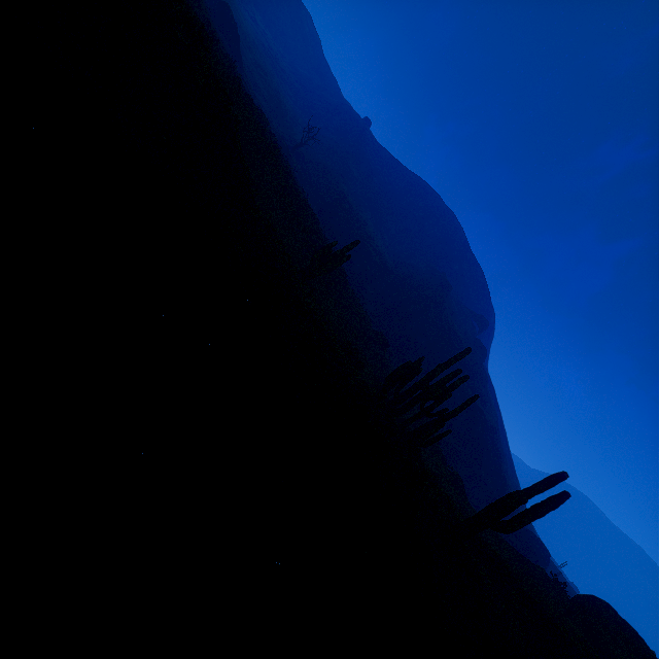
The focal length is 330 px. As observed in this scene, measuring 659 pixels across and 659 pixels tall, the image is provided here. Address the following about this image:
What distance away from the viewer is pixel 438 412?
14867 mm

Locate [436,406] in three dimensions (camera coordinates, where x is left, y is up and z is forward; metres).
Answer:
(-4.80, -3.45, 14.84)

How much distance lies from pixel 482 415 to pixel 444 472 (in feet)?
91.5

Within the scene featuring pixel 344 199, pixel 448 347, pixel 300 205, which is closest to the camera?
pixel 300 205

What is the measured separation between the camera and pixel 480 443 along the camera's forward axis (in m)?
44.6

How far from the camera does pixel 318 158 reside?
2473 inches

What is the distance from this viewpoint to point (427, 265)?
70875 mm

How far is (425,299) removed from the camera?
2265 inches

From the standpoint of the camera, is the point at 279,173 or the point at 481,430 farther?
the point at 481,430

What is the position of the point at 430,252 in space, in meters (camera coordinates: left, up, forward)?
(-24.01, 18.16, 78.00)

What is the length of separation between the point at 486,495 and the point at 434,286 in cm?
3564

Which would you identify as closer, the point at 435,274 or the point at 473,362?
the point at 473,362

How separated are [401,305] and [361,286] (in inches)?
338

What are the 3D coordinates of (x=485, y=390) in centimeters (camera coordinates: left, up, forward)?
(-2739, -1076, 5784)

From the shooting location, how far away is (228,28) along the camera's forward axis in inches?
1636

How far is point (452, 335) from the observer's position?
5669cm

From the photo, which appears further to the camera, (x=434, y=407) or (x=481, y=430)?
(x=481, y=430)

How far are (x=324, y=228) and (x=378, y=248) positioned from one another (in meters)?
15.9

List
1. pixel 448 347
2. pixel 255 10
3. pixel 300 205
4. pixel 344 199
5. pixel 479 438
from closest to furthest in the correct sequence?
pixel 300 205
pixel 479 438
pixel 448 347
pixel 344 199
pixel 255 10

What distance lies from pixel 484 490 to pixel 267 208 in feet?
136

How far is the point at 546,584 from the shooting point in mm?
18781

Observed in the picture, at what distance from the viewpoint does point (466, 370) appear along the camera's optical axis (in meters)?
55.4

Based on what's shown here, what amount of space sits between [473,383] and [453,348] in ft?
22.6
